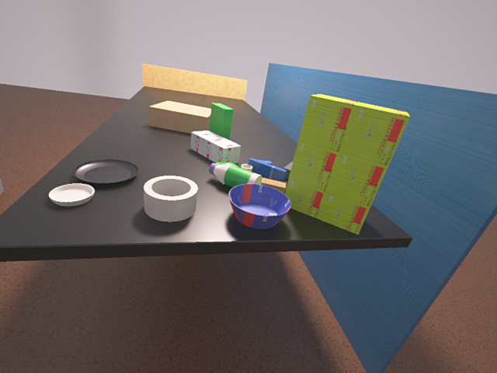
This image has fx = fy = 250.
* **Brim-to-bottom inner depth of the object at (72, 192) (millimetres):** 9 millimetres
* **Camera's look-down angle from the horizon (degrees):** 26 degrees
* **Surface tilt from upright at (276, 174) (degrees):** 1 degree
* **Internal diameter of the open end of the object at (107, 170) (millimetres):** 133 millimetres
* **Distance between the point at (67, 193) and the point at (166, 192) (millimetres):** 189 millimetres
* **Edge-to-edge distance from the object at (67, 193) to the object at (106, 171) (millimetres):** 11 millimetres
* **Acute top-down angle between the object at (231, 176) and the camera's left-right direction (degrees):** 29 degrees
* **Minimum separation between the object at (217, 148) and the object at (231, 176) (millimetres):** 76 millimetres
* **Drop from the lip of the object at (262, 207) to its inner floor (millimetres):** 40 millimetres
